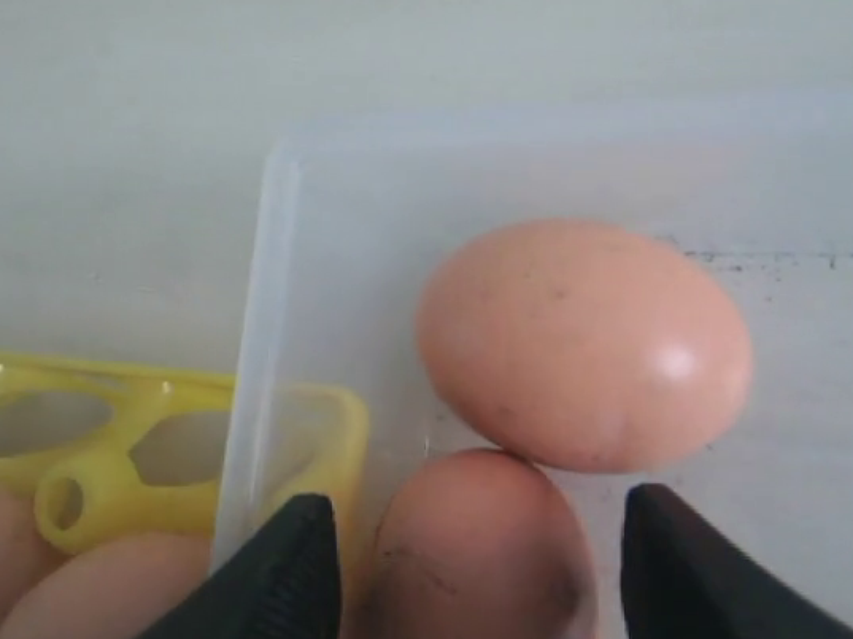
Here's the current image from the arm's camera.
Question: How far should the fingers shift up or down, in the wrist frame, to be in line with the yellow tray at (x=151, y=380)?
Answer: Up: 0.8 cm.

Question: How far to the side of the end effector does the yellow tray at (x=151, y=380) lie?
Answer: Left: 6.5 cm.

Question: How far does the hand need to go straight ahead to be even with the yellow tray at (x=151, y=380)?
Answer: Approximately 4.6 cm.

